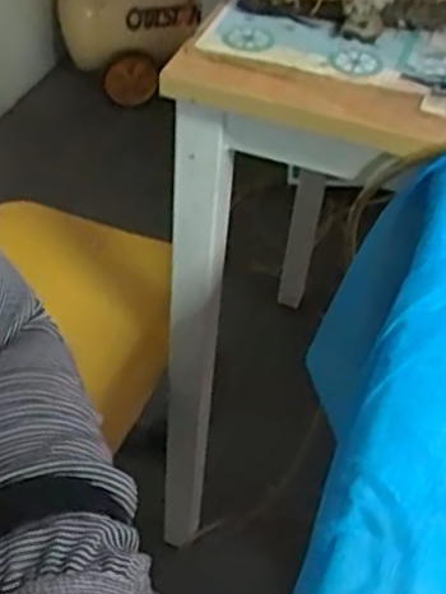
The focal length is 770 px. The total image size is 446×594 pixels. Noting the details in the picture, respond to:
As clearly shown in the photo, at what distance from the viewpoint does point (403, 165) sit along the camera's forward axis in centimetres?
56.1

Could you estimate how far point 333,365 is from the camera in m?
0.662

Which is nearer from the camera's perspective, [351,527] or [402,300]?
[351,527]

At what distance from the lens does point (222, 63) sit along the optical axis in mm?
596

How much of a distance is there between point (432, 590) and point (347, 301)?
0.358 metres

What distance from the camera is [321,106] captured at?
1.865 feet

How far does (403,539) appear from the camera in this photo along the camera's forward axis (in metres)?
0.317

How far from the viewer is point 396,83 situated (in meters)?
0.597

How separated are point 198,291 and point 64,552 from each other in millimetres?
529

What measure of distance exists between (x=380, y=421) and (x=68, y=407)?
15.6cm

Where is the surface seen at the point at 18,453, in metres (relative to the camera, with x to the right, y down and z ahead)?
(-0.075, 0.057, 0.272)

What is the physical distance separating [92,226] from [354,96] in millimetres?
492

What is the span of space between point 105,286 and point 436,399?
0.628 metres

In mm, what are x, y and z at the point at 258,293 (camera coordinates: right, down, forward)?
(71, -4, 1614)

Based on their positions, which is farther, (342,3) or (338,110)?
(342,3)

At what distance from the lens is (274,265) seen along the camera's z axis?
157.9 cm

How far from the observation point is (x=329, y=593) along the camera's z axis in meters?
0.298

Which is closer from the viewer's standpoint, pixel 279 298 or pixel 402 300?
pixel 402 300

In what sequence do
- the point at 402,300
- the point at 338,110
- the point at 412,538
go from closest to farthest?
the point at 412,538 → the point at 402,300 → the point at 338,110

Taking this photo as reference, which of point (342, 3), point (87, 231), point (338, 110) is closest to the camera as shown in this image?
point (338, 110)

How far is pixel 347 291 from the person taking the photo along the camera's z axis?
643mm

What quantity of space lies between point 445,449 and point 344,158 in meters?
0.290

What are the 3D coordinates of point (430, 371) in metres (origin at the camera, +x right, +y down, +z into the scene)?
(0.103, 0.038, 0.391)
